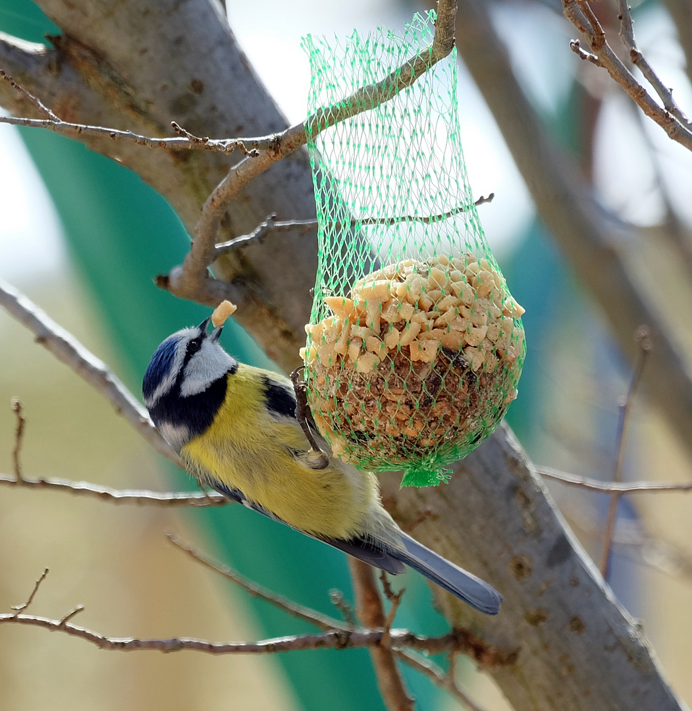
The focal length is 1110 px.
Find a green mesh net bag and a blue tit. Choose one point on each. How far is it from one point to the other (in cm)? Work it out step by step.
Green mesh net bag: at (401, 272), depth ≈ 26.8 cm
Blue tit: at (278, 461), depth ≈ 33.2 cm
Gap across the image ≈ 6.2 cm
Depth gap = 33.2 - 26.8 = 6.4 cm
Total distance = sqrt(gap across the image^2 + depth gap^2) = sqrt(6.2^2 + 6.4^2) = 8.9 cm
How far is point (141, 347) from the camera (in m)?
0.396
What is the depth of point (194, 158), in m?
0.317
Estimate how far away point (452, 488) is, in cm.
31.5
